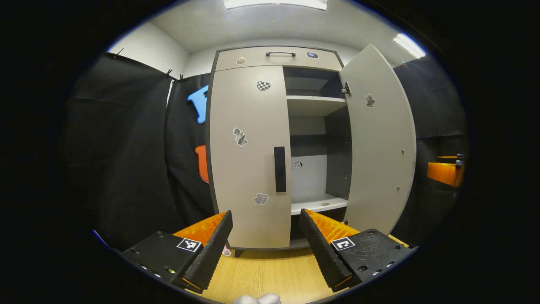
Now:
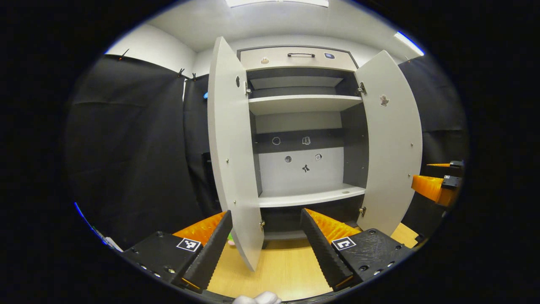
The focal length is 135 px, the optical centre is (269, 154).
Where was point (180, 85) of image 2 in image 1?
[166, 85]
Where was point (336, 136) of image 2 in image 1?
[319, 143]
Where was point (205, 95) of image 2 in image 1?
[189, 97]
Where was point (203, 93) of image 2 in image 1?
[188, 95]
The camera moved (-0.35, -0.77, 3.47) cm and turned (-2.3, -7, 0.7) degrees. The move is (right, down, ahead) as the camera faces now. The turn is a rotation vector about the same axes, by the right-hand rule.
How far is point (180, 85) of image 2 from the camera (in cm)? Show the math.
Same point in image 1: (166, 85)
Lens distortion: too large to triangulate
Depth by eye ≈ 81.9 cm
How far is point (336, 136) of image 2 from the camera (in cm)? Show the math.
Same point in image 1: (319, 143)
Lens distortion: too large to triangulate
Depth by eye ≈ 62.4 cm
